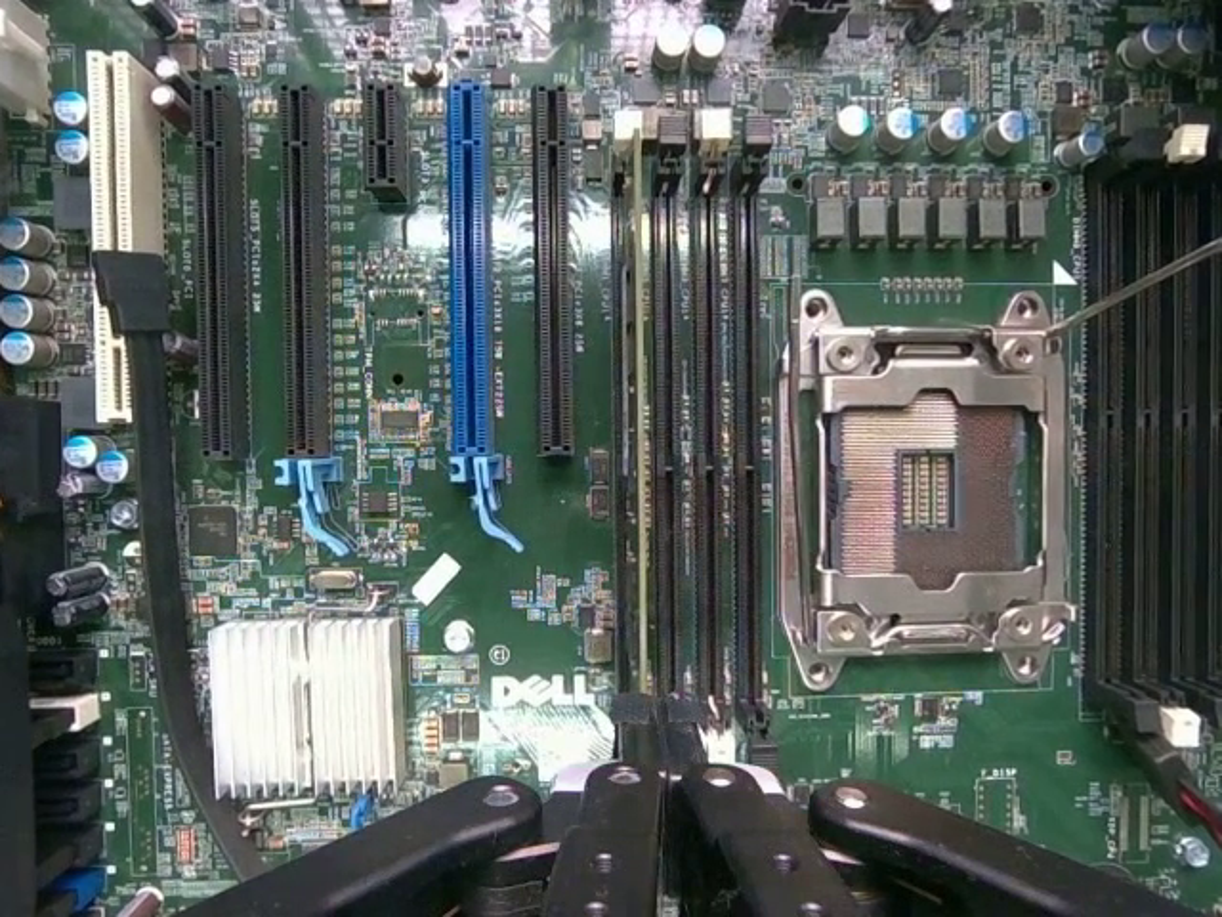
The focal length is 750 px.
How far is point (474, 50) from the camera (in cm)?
19.0
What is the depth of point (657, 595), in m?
0.192
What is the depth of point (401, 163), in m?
0.186
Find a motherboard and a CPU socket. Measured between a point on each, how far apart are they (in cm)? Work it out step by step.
Motherboard: pixel (625, 348), depth: about 18.8 cm
CPU socket: pixel (927, 488), depth: about 19.5 cm
Gap across the image: about 8.6 cm
Depth gap = 19.5 - 18.8 = 0.7 cm
Straight-line distance = sqrt(gap across the image^2 + depth gap^2) = sqrt(8.6^2 + 0.7^2) = 8.6 cm
